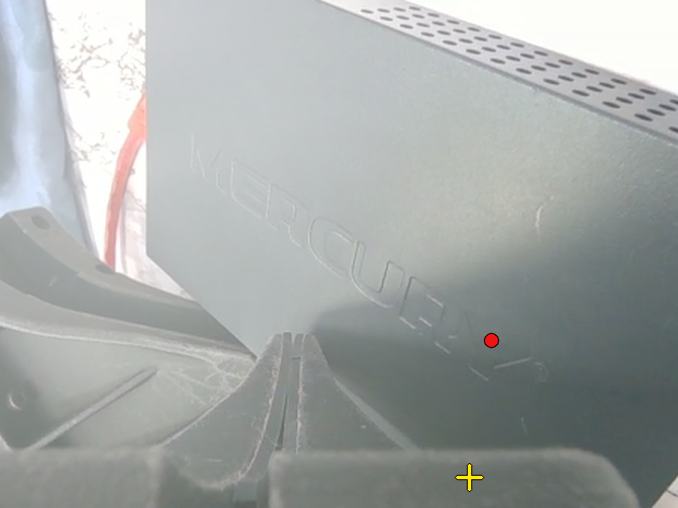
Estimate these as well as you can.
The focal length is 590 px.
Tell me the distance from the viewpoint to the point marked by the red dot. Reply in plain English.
The z-distance from the camera to the point marked by the red dot is 11.0 cm.
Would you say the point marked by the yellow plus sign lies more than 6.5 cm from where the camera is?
No.
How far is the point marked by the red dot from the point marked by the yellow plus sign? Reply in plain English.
The straight-line distance between the point marked by the red dot and the point marked by the yellow plus sign is 8.1 cm.
